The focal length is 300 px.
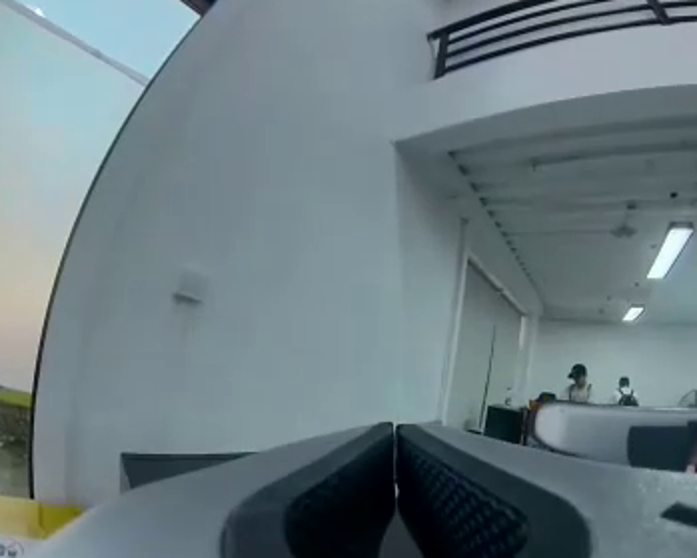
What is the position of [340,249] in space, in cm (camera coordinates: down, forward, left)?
(-13.8, 137.8, 3.8)

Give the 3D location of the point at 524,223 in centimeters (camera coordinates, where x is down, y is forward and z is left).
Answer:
(-55.0, 258.1, -168.5)

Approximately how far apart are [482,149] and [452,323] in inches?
52.41

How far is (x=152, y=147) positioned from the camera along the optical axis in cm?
80.1

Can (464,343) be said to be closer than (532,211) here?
No

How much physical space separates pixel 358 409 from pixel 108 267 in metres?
1.234

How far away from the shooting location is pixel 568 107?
1.025 m

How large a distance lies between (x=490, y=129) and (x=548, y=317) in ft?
14.566

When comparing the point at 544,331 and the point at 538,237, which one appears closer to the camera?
the point at 538,237

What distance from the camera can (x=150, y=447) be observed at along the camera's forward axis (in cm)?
78.5

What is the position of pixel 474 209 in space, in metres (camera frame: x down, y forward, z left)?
(-0.622, 2.455, -1.095)

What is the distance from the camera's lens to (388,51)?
5.256 ft

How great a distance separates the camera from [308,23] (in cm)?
116.6

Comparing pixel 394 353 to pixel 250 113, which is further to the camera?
pixel 394 353

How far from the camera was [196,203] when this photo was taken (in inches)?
36.07

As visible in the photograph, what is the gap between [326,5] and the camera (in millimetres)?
1228

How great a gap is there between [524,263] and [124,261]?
3.920 meters

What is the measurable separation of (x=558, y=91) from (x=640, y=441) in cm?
151.5

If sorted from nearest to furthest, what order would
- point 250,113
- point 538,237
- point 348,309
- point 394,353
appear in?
point 250,113
point 348,309
point 394,353
point 538,237

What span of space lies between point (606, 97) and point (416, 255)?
1333 millimetres

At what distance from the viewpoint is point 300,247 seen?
3.986 ft

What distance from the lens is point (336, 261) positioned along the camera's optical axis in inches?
53.65

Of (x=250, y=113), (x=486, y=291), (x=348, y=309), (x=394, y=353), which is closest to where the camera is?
(x=250, y=113)
